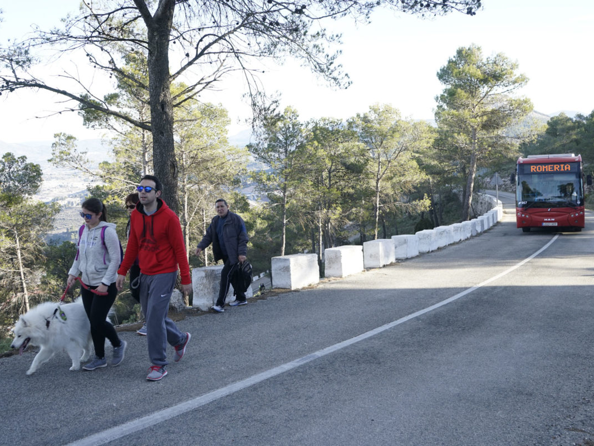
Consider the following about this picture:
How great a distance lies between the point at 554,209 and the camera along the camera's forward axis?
20338 mm

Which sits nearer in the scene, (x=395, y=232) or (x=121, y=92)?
(x=121, y=92)

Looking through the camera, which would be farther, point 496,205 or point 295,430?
point 496,205

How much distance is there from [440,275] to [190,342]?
693 centimetres

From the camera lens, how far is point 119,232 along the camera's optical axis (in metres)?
24.9

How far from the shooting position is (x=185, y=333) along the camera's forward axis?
16.9 ft

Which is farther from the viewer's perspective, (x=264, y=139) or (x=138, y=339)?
(x=264, y=139)

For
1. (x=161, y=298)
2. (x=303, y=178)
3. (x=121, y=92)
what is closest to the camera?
(x=161, y=298)

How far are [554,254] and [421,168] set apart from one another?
2860 cm

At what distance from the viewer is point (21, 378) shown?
480cm

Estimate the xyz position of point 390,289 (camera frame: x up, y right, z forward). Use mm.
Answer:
(-1328, 1884, 9465)

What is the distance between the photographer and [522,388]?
4.19 meters

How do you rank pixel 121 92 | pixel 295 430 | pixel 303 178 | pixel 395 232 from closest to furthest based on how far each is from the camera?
pixel 295 430
pixel 121 92
pixel 303 178
pixel 395 232

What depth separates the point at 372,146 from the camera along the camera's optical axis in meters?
34.3

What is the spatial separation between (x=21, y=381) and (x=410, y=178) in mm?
32279

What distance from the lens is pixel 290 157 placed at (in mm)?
31322

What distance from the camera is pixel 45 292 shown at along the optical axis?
2748 centimetres

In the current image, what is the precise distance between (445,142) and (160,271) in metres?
31.8

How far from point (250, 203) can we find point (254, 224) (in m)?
1.63

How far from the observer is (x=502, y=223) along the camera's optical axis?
30050 mm

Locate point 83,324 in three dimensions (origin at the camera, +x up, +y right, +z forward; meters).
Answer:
(-1.04, -2.21, 4.95)

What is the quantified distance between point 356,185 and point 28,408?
3470 centimetres

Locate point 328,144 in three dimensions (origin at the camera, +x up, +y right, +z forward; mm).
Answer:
(5751, 2282, 34448)
